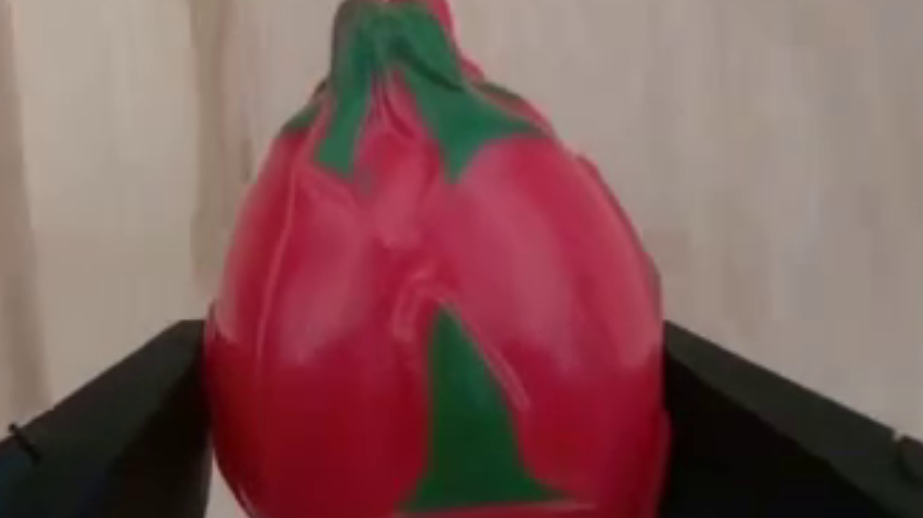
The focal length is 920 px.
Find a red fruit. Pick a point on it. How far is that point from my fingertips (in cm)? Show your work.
Where the fingertips would meet: at (419, 360), depth ≈ 10.9 cm
Red fruit: at (434, 324), depth ≈ 7.8 cm
Forward = object depth - fingertip depth = 7.8 - 10.9 = -3.1 cm
Right of the fingertips ≈ -0.2 cm
Down from the fingertips ≈ -0.8 cm
Straight-line distance = √(forward² + right² + down²) = √((-3.1)² + (-0.2)² + (-0.8)²) = 3.2 cm
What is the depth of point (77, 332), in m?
0.187
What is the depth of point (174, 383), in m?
0.086
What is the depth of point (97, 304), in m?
0.186
